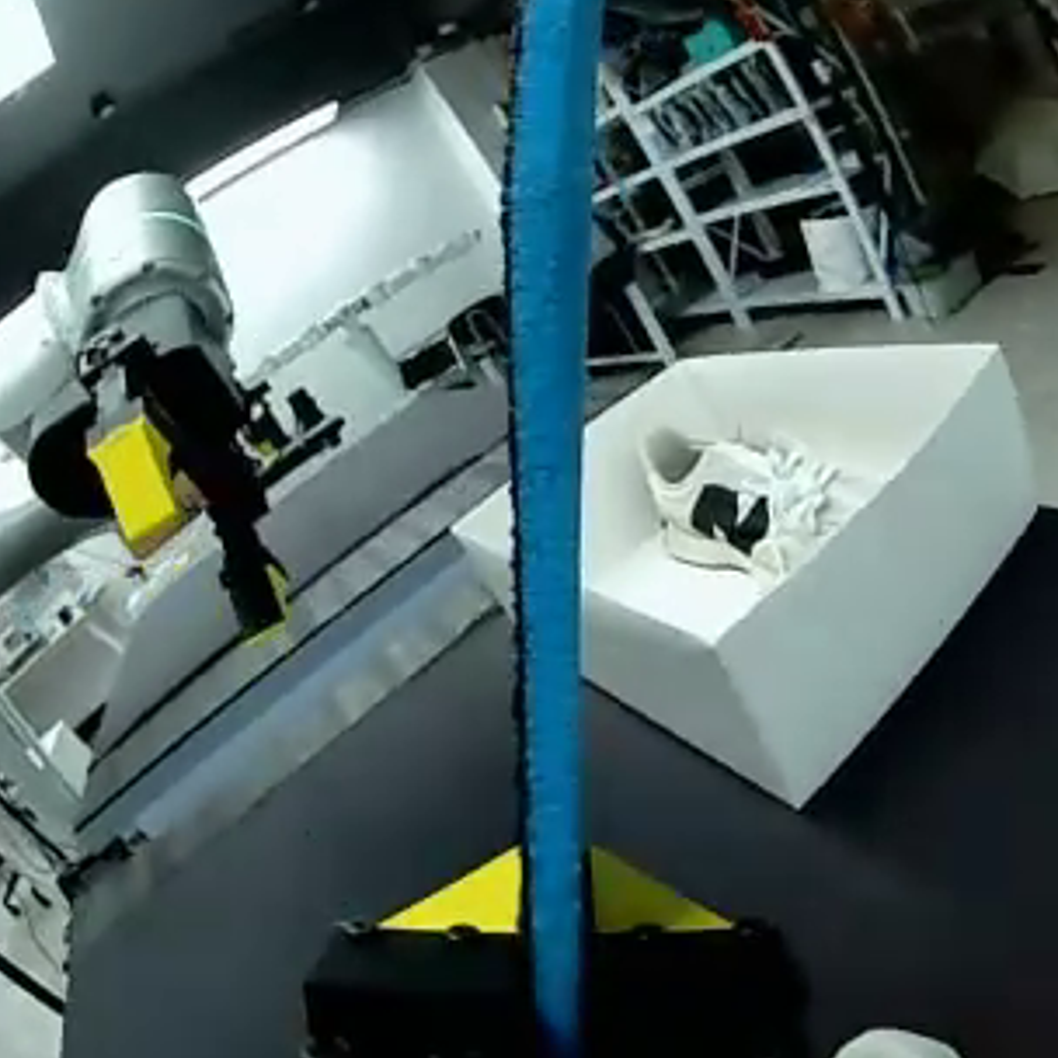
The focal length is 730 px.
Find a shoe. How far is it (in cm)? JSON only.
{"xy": [743, 509], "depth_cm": 57.0}
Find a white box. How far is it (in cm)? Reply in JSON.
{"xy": [774, 676], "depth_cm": 35.5}
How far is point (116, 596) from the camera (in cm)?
376.7
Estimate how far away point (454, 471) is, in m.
1.41
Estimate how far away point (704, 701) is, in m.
0.40
